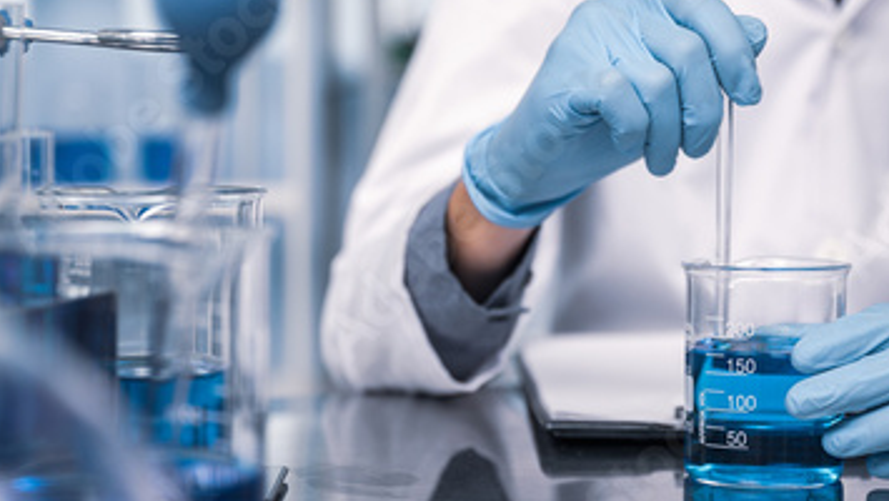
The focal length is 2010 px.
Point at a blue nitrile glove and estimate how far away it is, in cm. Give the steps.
Location: (614, 98)
Endpoints: (472, 196), (752, 18)
Span in pixels = √((752 − 472)² + (196 − 18)²) = 332 px
Physical span ≈ 16.2 cm
Depth = focal length × physical span / span in pixels = 2010 × 16.2 / 332 = 98.1 cm
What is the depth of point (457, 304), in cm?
117.8
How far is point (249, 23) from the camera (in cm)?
61.3
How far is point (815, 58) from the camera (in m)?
1.39
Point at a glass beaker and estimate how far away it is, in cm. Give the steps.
Location: (755, 369)
Endpoints: (747, 482), (762, 259)
Span in pixels = √((762 − 747)² + (482 − 259)²) = 224 px
Physical span ≈ 9.6 cm
Depth = focal length × physical span / span in pixels = 2010 × 9.6 / 224 = 86.1 cm
